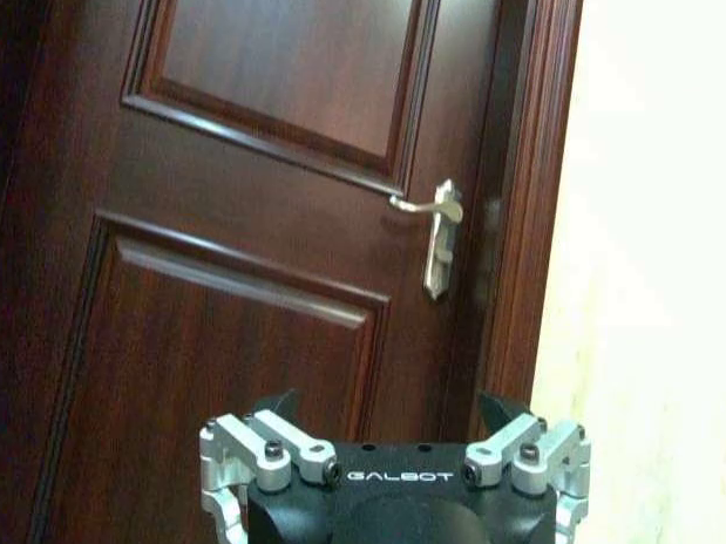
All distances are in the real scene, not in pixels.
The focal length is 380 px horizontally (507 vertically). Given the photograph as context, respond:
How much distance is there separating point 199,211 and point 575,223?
0.57m

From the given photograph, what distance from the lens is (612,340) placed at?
1.861 feet

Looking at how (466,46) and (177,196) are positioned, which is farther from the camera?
(466,46)

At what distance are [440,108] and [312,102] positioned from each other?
215mm

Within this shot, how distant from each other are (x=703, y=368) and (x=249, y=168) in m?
0.75

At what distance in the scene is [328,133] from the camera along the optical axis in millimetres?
616

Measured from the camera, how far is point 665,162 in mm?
593

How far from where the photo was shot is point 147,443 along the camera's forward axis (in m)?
0.56

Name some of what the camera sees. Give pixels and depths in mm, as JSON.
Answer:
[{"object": "door", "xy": [283, 223], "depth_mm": 600}]

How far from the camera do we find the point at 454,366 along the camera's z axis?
0.61 meters

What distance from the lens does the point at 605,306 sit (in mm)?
568

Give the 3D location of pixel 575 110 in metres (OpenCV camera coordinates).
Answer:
(0.324, -0.184, 0.572)

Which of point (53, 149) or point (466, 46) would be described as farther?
point (466, 46)

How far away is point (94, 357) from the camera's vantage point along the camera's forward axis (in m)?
0.55

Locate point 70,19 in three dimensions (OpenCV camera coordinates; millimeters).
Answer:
(-426, -277, 561)

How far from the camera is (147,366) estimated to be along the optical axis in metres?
0.56

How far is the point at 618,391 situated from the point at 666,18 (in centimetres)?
45.6
